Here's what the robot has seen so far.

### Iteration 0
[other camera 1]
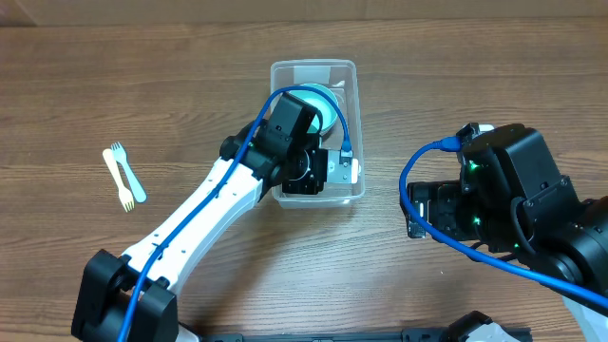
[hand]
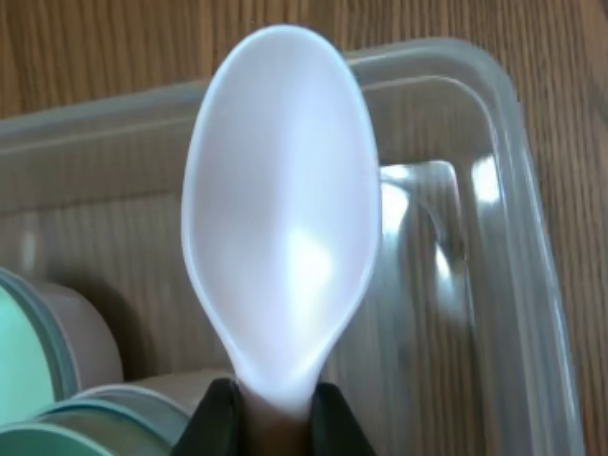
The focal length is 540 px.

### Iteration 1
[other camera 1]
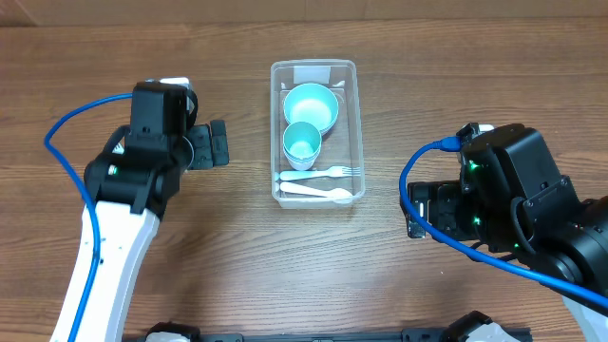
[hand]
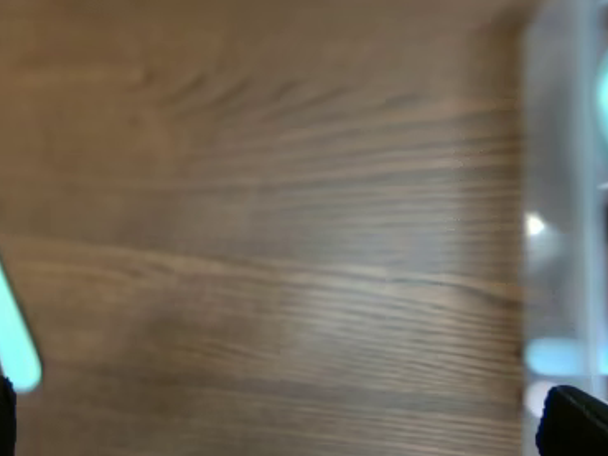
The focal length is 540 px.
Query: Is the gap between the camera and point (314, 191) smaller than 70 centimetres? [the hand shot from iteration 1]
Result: yes
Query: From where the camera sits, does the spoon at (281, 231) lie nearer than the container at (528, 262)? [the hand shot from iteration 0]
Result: yes
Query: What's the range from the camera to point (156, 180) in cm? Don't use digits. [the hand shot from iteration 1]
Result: thirty-four centimetres
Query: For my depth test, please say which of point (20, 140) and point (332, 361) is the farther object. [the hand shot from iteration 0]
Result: point (332, 361)
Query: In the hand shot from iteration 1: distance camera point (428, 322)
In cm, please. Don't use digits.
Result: thirty-three centimetres
